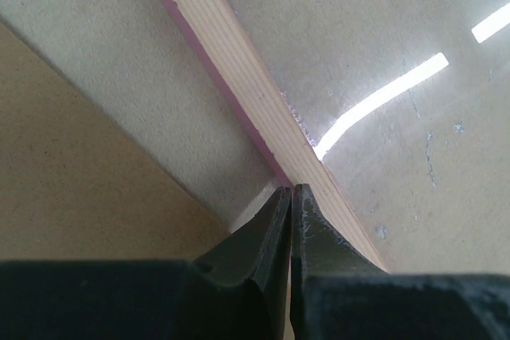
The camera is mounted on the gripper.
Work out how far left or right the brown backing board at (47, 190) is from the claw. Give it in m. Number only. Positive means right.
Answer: -0.082
